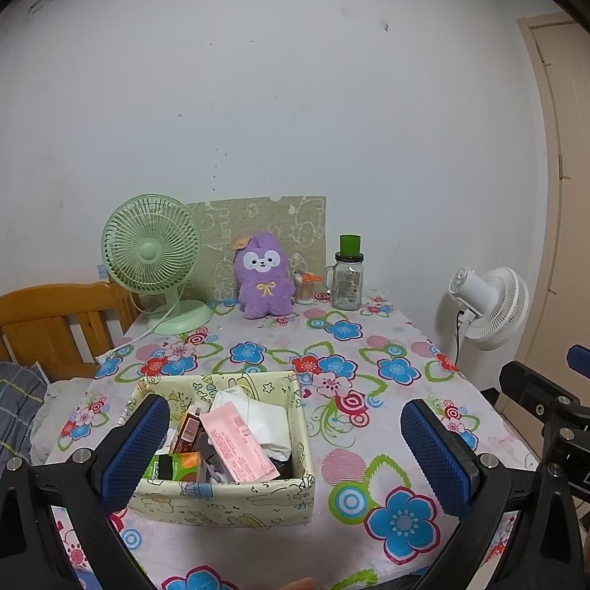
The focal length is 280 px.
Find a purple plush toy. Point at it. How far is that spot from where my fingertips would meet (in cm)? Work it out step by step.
Where the fingertips would meet: pixel (282, 390), depth ≈ 13.1 cm
Purple plush toy: pixel (261, 263), depth ≈ 67.5 cm
Ahead = object depth - fingertip depth = 67.5 - 13.1 = 54.4 cm
Right of the fingertips ≈ -5.3 cm
Down from the fingertips ≈ -16.6 cm
Straight-line distance = sqrt(ahead^2 + right^2 + down^2) = sqrt(54.4^2 + (-5.3)^2 + (-16.6)^2) = 57.1 cm
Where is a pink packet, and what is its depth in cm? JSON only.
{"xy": [233, 441], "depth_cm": 24.5}
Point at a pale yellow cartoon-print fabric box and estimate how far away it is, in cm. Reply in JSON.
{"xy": [284, 500], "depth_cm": 19.9}
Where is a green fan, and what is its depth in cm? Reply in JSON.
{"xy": [150, 238], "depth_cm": 48.5}
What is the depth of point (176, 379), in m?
0.317
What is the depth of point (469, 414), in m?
0.345
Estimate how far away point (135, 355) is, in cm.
54.2
